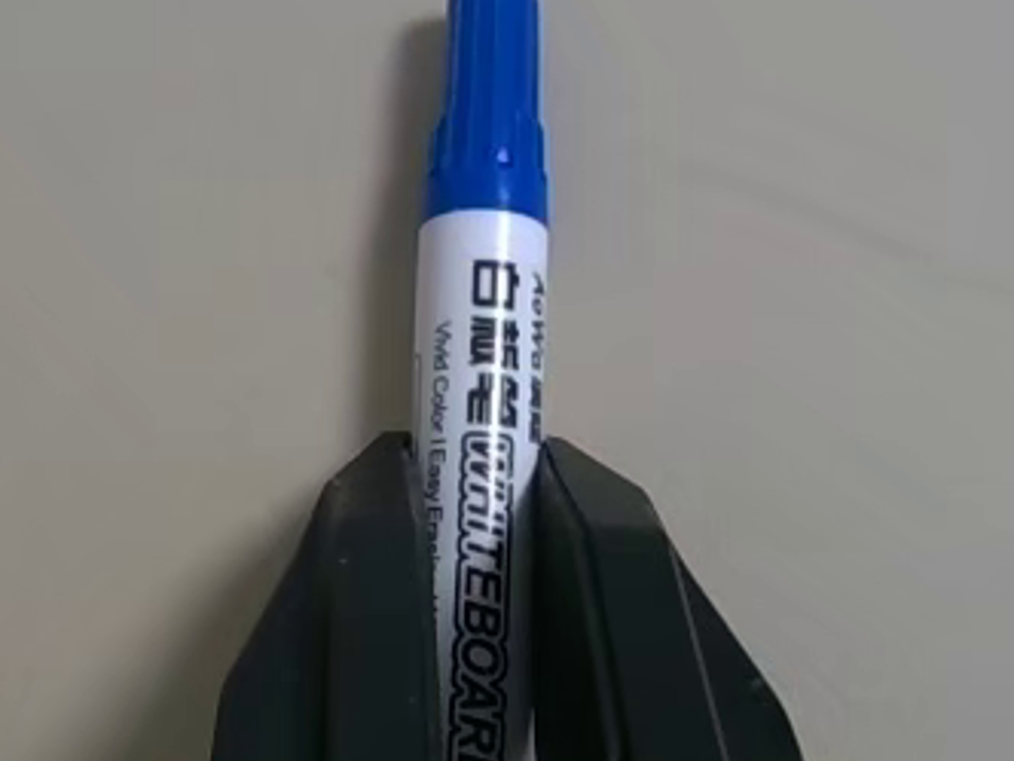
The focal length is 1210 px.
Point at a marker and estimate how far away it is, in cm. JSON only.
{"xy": [487, 221], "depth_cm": 11.1}
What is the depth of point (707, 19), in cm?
13.3
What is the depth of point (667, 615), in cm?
8.9
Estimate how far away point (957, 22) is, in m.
0.129
